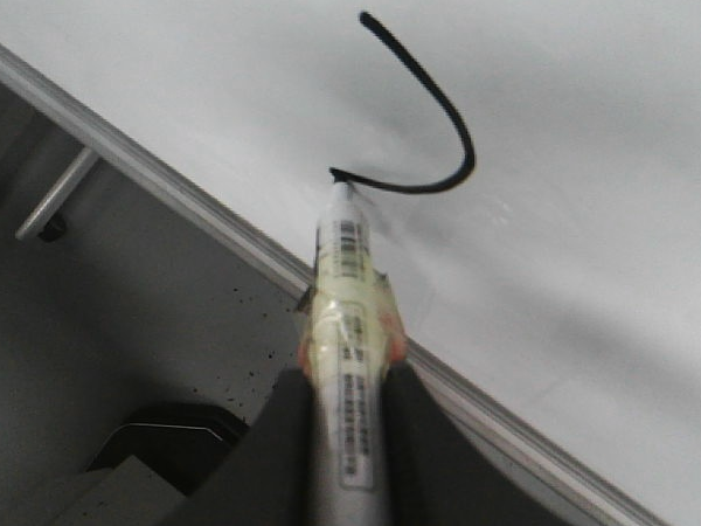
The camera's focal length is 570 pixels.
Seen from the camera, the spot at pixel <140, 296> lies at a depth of 1.136 m.
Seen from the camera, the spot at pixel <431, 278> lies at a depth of 0.179 m.
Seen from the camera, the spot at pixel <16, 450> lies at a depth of 1.117 m.
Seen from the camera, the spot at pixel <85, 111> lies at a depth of 0.234 m.
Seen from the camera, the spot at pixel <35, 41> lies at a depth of 0.221 m.
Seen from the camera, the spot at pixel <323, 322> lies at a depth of 0.122 m.
